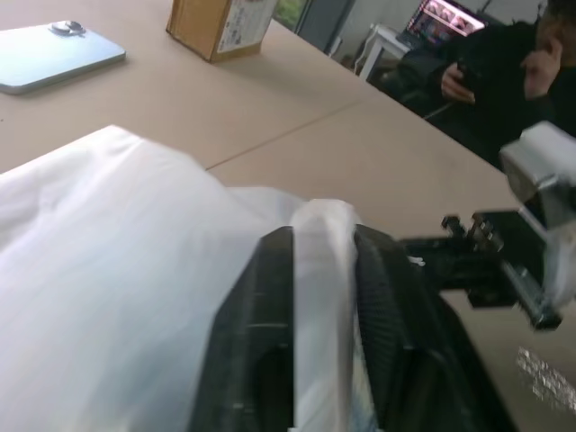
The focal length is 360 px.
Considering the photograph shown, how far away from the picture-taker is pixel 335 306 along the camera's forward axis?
81 millimetres

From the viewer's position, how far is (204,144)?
13.06 inches

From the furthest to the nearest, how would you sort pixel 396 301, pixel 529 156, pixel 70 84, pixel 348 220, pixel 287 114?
1. pixel 287 114
2. pixel 70 84
3. pixel 529 156
4. pixel 348 220
5. pixel 396 301

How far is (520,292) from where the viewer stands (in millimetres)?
182

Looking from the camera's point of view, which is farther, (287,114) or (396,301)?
(287,114)

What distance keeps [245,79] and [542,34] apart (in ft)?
2.897

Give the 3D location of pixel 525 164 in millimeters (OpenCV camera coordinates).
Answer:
(123, -28, 183)

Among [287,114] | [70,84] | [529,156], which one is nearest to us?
[529,156]

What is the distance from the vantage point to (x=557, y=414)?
255 mm

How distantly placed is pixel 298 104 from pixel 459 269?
337 millimetres

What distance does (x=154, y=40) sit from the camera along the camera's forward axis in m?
0.442

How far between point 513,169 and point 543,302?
71 mm

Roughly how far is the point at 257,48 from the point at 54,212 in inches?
17.04

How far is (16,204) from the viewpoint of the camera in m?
0.196

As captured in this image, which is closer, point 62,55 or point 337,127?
point 62,55

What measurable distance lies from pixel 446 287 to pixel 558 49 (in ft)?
3.317

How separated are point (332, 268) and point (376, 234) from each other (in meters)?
0.014

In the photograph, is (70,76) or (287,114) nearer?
(70,76)

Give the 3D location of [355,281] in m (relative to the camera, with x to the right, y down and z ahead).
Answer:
(0.016, 0.015, 0.082)

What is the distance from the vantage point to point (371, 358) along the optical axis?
2.65 inches

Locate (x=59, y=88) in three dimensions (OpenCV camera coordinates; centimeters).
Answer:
(-20.0, -11.3, 30.7)

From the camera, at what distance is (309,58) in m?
0.637

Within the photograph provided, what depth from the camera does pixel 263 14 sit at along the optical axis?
47.5cm
